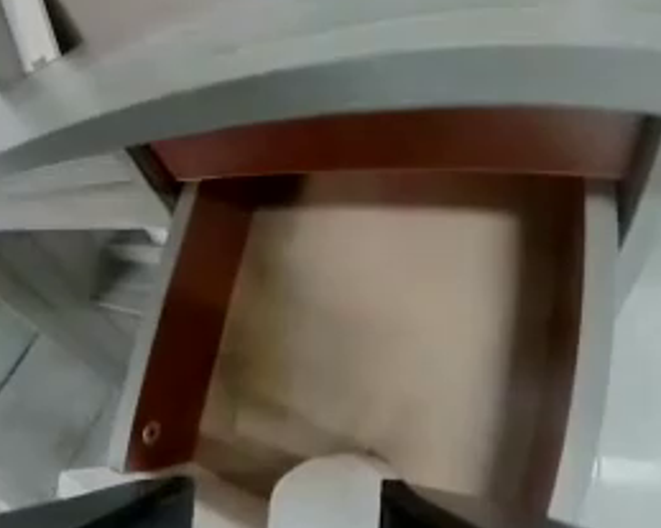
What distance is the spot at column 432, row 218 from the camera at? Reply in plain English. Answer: Its depth is about 0.198 m.
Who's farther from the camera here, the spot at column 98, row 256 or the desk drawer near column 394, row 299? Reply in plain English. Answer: I think the spot at column 98, row 256.
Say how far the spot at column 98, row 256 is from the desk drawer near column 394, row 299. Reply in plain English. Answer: approx 0.779 m
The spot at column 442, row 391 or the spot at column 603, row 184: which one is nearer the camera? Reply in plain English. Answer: The spot at column 603, row 184 is nearer the lens.
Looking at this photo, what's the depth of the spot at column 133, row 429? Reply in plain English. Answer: Roughly 0.161 m.
